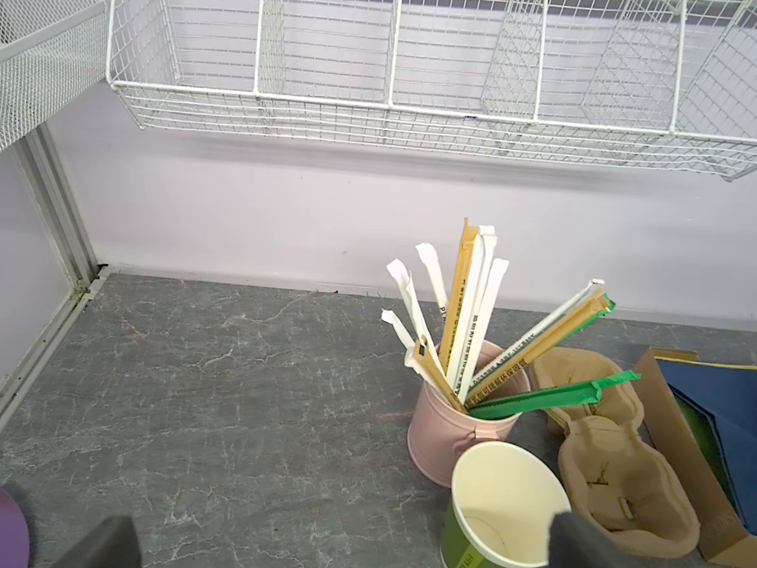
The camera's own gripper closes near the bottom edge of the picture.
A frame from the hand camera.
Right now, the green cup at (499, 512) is 36 centimetres from the gripper tips.
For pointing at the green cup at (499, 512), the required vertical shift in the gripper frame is down.
